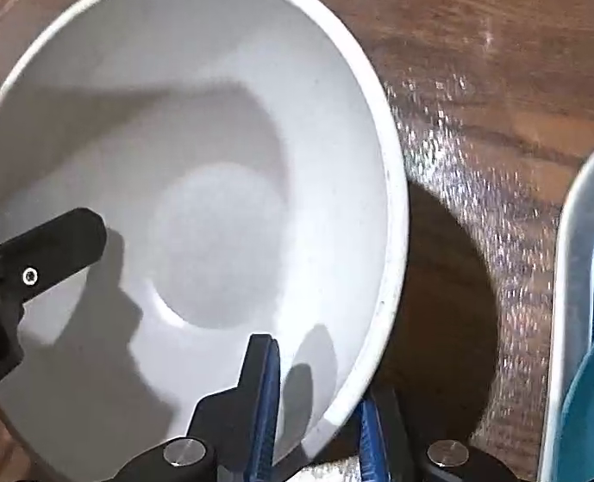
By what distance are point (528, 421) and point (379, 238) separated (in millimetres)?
65

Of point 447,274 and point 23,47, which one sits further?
point 23,47

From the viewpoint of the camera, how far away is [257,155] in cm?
16.4

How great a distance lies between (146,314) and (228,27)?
97 millimetres

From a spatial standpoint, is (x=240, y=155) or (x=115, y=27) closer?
(x=115, y=27)

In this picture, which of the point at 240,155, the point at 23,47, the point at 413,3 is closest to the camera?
the point at 240,155

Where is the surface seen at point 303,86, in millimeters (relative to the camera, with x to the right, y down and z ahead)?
(2, -41, 138)

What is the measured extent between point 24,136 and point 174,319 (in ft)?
0.262

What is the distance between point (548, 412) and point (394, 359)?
0.168 ft

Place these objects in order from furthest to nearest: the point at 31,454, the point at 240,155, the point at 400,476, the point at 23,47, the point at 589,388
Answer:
the point at 23,47 → the point at 240,155 → the point at 31,454 → the point at 589,388 → the point at 400,476

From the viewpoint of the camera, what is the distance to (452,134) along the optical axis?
0.535 feet

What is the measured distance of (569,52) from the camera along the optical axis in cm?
15.7

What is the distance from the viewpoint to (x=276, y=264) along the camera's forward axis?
0.161 m

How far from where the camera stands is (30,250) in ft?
0.464

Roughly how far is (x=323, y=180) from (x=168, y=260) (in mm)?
64

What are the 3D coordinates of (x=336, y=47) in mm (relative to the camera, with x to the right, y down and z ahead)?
(9, -42, 111)

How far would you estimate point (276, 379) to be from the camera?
0.351 feet

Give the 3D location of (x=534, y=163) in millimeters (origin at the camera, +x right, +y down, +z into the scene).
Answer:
(72, -23, 150)

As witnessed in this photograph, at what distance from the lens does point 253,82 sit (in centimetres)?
15.1

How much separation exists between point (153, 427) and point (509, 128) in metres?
0.145

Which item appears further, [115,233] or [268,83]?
[115,233]

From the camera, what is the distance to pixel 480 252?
147 millimetres

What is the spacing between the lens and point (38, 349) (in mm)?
155
